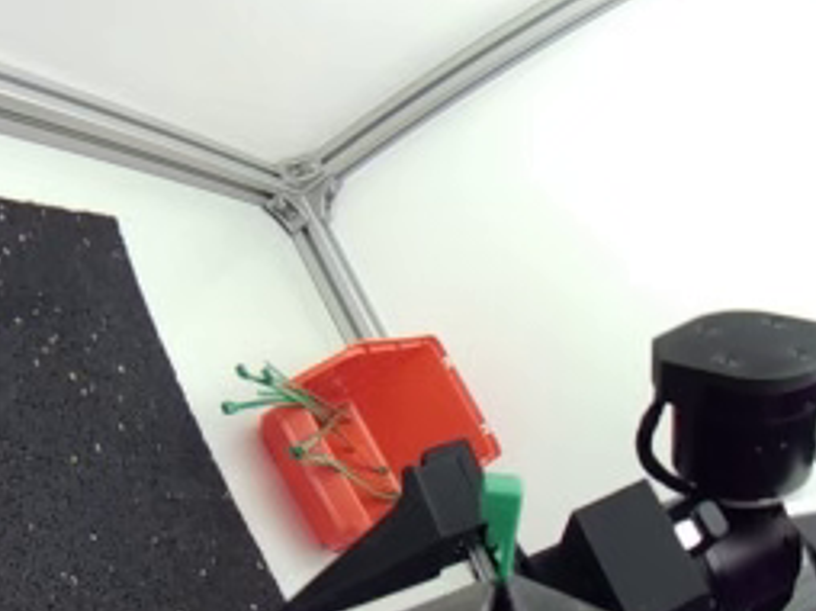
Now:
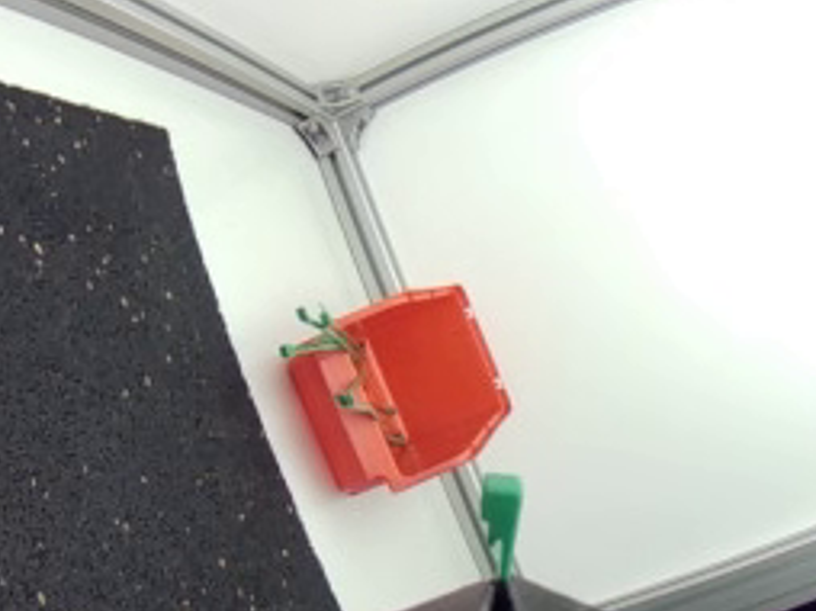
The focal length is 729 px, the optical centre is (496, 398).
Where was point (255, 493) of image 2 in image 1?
[218, 550]
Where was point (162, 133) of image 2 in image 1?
[110, 221]
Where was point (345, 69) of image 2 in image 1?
[305, 144]
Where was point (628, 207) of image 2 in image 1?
[597, 235]
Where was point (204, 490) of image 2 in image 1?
[159, 547]
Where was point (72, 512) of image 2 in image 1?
[17, 566]
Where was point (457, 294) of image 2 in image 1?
[431, 344]
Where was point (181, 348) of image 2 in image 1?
[135, 417]
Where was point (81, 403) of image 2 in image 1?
[28, 468]
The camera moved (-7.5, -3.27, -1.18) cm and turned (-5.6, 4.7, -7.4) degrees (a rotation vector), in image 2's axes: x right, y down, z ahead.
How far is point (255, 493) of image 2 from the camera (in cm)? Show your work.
In image 1: (218, 550)
Lens distortion: too large to triangulate
Depth by eye ≈ 46.9 cm
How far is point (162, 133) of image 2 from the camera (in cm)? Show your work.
In image 1: (110, 221)
Lens distortion: too large to triangulate
Depth by eye ≈ 49.2 cm
